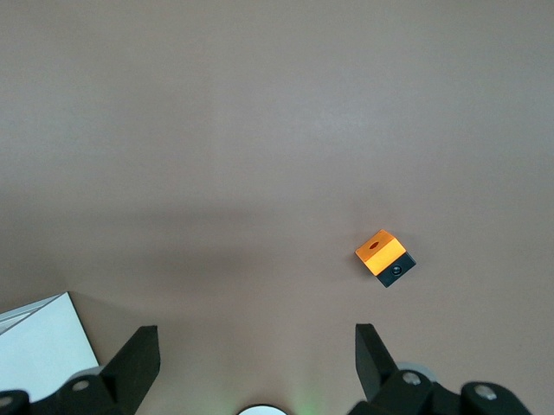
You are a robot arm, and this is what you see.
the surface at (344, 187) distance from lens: 0.650 m
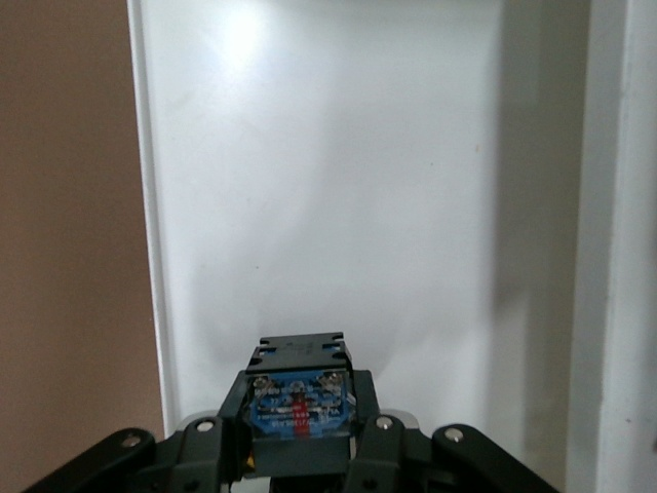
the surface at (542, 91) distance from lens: 0.168 m
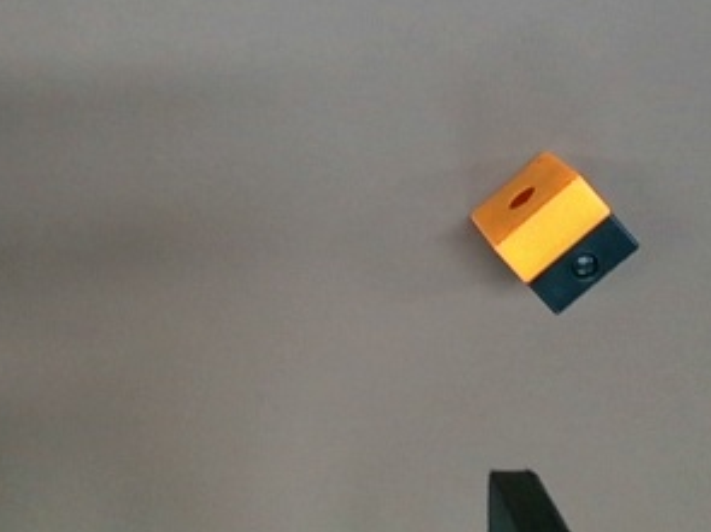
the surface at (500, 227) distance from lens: 0.629 m
